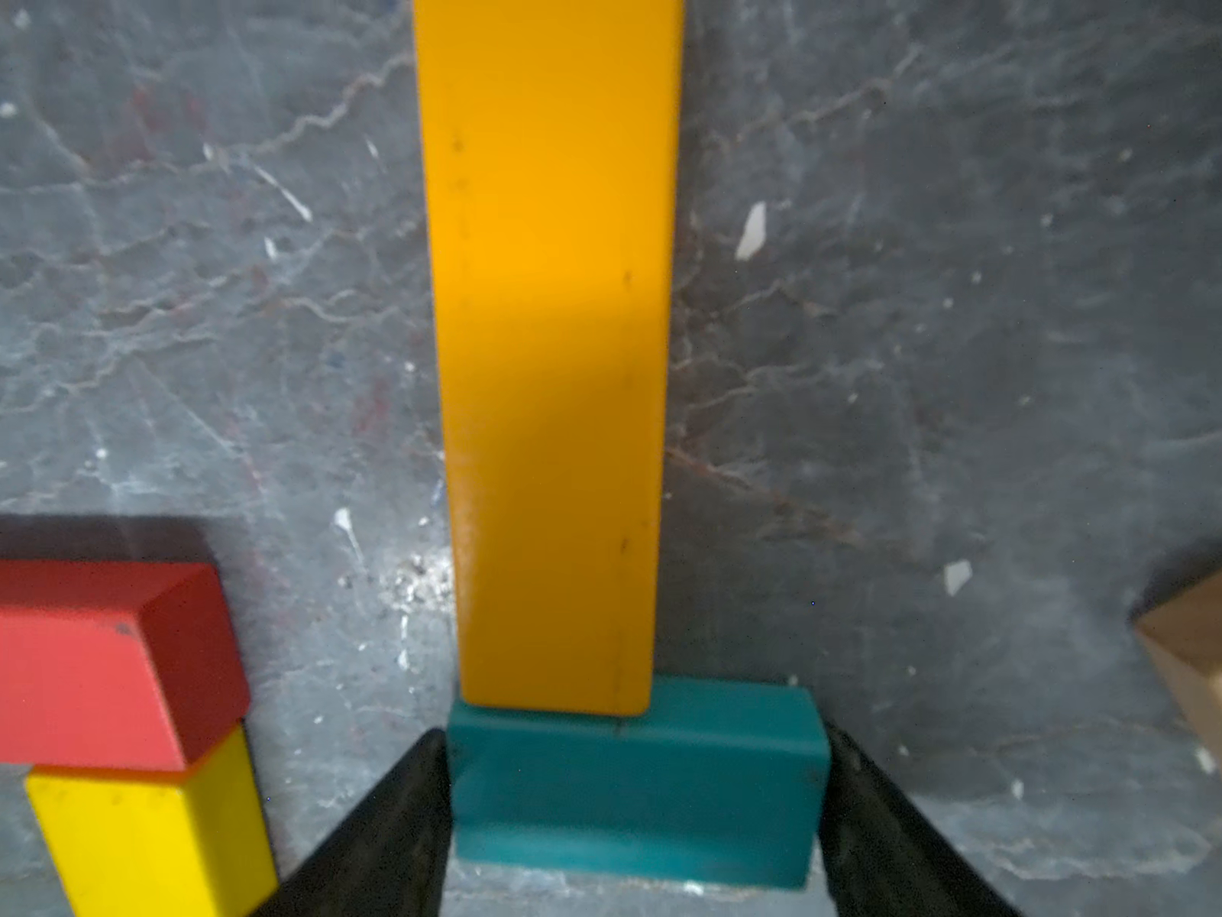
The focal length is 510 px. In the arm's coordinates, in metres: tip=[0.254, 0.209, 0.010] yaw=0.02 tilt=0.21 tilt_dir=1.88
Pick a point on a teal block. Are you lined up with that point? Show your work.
Teal block: pixel (635, 778)
Going straight down, the gripper lands at: (652, 752)
Error right in the image ≈ -0.003 m
Error up in the image ≈ 0.007 m (measured in the arm's xy plane; from this camera angle, the point appears below the landing spot)
Image right, in the arm's axes = (cos(yaw), sin(yaw)) = (cos(0.02), sin(0.02)) = (1.000, 0.020)
Image up, in the arm's axes = (-sin(yaw), cos(yaw)) = (-0.020, 1.000)
Move = error right · image right + error up · image up = -0.003 · (1.000, 0.020) + 0.007 · (-0.020, 1.000) = (-0.003, 0.007) m
Target = tip + move = (0.254, 0.209) + (-0.003, 0.007) = (0.251, 0.216) m
Length of the move = √((-0.003)² + 0.007²) = 0.008 m
Lined up (within 0.02 m)? 0.008 < 0.02, so yes
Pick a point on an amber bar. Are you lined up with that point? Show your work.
Amber bar: pixel (547, 358)
Going straight down, the gripper lands at: (652, 752)
Error right in the image ≈ -0.014 m
Error up in the image ≈ 0.067 m
Image right, in the arm's axes = (cos(yaw), sin(yaw)) = (cos(0.02), sin(0.02)) = (1.000, 0.020)
Image up, in the arm's axes = (-sin(yaw), cos(yaw)) = (-0.020, 1.000)
Move = error right · image right + error up · image up = -0.014 · (1.000, 0.020) + 0.067 · (-0.020, 1.000) = (-0.015, 0.067) m
Target = tip + move = (0.254, 0.209) + (-0.015, 0.067) = (0.239, 0.276) m
Length of the move = √((-0.015)² + 0.067²) = 0.069 m
Lined up (within 0.02 m)? 0.069 ≥ 0.02, so no
